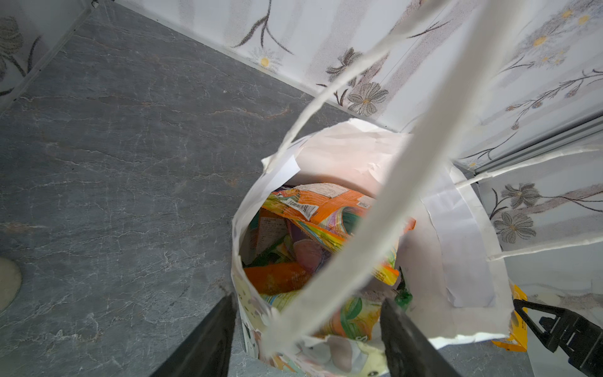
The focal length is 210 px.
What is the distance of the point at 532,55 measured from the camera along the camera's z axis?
0.477 metres

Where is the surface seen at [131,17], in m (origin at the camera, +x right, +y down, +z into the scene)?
(-0.328, -0.291, 0.387)

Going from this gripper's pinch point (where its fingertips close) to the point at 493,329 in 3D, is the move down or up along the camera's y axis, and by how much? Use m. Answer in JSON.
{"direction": "down", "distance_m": 0.050}

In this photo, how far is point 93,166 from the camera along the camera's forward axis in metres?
0.285

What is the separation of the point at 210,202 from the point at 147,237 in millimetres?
91

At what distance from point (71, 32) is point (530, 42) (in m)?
0.876

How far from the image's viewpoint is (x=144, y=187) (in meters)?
0.303

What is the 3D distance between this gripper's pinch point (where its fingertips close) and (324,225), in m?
0.088

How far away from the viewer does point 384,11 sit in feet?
1.369

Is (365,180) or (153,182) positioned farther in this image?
(153,182)

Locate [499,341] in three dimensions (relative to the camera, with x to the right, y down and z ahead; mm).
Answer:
(458, 347, 502)

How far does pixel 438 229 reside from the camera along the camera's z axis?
0.233 meters

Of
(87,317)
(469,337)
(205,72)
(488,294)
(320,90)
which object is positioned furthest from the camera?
(320,90)

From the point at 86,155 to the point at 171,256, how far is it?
0.563 ft

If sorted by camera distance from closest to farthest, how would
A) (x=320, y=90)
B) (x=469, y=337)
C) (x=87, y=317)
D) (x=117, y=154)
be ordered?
(x=469, y=337)
(x=87, y=317)
(x=117, y=154)
(x=320, y=90)

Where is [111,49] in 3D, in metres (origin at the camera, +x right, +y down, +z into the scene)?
(-0.330, -0.213, 0.351)

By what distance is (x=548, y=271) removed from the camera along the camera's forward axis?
0.629m

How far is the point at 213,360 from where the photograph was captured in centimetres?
7.7

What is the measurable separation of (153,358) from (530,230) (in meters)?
1.008

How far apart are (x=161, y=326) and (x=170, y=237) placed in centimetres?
10.2

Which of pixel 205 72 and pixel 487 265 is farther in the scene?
pixel 205 72

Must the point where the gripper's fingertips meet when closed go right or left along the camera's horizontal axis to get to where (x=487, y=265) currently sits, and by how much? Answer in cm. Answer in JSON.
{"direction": "right", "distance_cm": 16.3}

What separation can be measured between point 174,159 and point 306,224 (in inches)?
10.68

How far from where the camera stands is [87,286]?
24.4 cm

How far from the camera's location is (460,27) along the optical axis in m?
0.436

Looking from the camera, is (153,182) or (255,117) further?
(255,117)

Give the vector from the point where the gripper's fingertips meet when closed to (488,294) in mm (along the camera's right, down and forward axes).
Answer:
(155, 36, 85)
